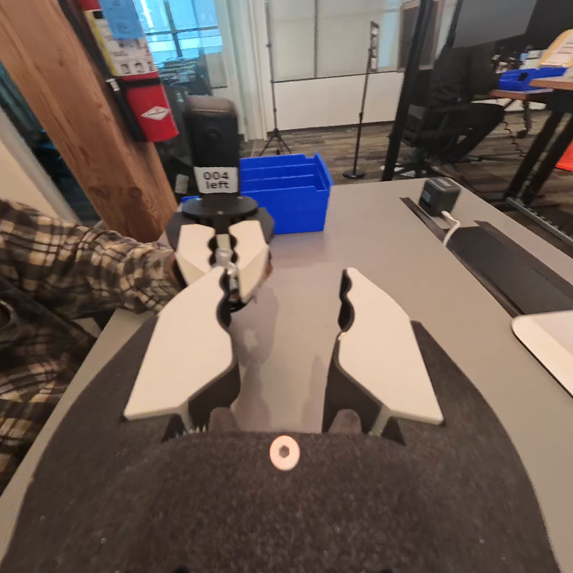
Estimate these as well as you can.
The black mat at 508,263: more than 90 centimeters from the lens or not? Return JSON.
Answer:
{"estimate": false}
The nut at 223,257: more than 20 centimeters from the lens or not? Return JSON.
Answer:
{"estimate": false}
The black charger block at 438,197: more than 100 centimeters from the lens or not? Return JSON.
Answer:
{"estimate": false}
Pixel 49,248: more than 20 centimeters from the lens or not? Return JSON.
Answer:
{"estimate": true}
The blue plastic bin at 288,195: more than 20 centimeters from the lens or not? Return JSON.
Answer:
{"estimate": true}
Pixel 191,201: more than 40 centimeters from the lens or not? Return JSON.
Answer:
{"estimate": false}
